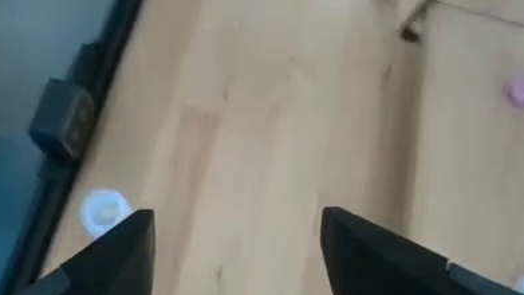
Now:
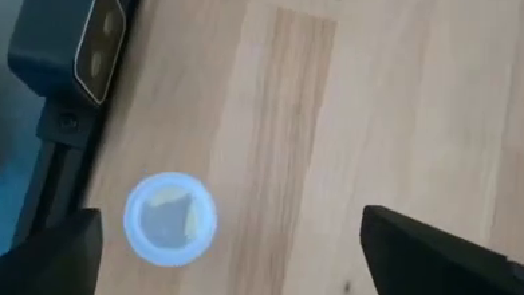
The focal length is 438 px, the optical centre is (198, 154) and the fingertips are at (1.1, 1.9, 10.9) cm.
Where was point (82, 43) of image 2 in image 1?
[68, 124]
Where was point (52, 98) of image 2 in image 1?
[49, 154]
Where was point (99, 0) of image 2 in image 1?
[80, 102]
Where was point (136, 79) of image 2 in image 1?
[98, 147]
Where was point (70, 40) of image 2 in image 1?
[61, 122]
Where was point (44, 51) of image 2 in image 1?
[48, 128]
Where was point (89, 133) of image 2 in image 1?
[68, 175]
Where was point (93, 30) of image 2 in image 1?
[75, 117]
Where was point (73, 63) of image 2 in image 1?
[61, 135]
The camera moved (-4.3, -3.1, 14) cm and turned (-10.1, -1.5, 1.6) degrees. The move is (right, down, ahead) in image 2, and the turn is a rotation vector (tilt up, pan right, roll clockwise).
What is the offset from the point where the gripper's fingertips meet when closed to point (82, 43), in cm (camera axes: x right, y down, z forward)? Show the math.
Match in image 1: (68, 124)
Lens distortion: small
Corrected for the turn = (68, 124) rotated by (10.1, 1.5, -1.6) degrees = (75, 49)
Disparity in x = 75 − 82 = -7 px, too small to triangulate
Estimated depth ≈ 15.5 cm
Right of the camera = (x − centre x) × depth / focal length = (82 − 198) × 15.5 / 438 = -4.1 cm
Down from the camera = (y − centre y) × depth / focal length = (43 − 154) × 15.5 / 438 = -3.9 cm
From the fingertips = (right, down, depth) − fingertips = (-4.1, -3.9, 15.5) − (1.1, 1.9, 10.9) = (-5.2, -5.8, 4.6) cm
Would the fingertips close on that exact spot? no
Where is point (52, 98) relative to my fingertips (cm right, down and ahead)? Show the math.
Match in image 1: (49, 154)
Lens distortion: small
Corrected for the turn = (49, 154) rotated by (10.1, 1.5, -1.6) degrees = (59, 80)
Disparity in y = 80 − 98 = -18 px
Pixels from centre = 80 − 154 = -74 px
Depth = (focal length × move down − pixels from centre × move ahead) / disparity = (438 × (-3.1) − (-74) × 14) / (-18) = (-1357.8 − (-1036)) / (-18) = -321.8 / (-18) = 17.9 cm
Right of the camera = (x − centre x) × depth / focal length = (52 − 198) × 17.9 / 438 = -6.0 cm
Down from the camera = (y − centre y) × depth / focal length = (98 − 154) × 17.9 / 438 = -2.3 cm
From the fingertips = (right, down, depth) − fingertips = (-6.0, -2.3, 17.9) − (1.1, 1.9, 10.9) = (-7.1, -4.2, 7.0) cm
Would the fingertips close on that exact spot? no
